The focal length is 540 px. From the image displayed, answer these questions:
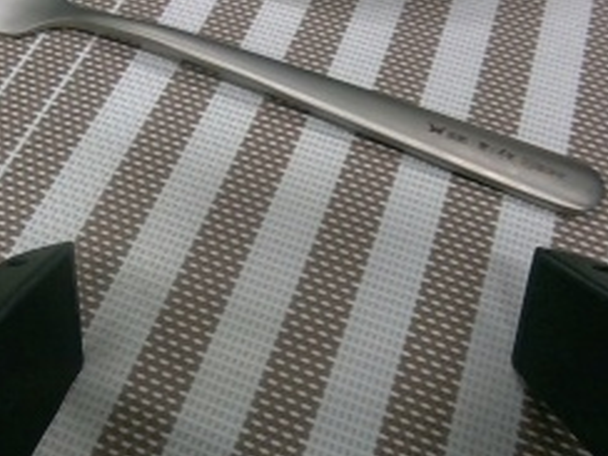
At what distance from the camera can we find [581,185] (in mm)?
120

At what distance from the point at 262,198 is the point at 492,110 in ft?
0.19

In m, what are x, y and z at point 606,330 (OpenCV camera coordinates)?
(0.039, 0.013, 0.075)

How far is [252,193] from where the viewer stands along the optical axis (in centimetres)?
11.5

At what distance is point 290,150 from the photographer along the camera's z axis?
4.75 inches

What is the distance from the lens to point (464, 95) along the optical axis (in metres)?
0.13

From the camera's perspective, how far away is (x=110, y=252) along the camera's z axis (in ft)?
0.35

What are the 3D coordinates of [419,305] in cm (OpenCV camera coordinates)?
(2.2, 1.5, 10.7)

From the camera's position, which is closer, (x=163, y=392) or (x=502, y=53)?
(x=163, y=392)

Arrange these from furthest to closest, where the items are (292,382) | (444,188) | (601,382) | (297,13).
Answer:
(297,13) → (444,188) → (292,382) → (601,382)

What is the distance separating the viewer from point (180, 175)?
11.5 cm

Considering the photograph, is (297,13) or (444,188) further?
(297,13)

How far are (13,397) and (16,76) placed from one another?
3.51 inches

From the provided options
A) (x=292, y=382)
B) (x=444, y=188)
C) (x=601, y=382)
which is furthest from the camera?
(x=444, y=188)

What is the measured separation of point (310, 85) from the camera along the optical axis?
0.411ft

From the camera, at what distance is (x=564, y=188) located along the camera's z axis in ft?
0.39

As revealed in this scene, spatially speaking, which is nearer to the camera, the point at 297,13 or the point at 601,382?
the point at 601,382

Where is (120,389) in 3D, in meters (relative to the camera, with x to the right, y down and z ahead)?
(-0.033, 0.029, 0.094)

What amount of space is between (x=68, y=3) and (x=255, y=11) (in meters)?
0.05

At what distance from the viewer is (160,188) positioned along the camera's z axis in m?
0.11

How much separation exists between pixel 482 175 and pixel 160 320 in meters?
0.07

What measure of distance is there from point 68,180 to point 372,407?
0.08 metres

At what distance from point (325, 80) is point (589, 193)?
0.199 feet
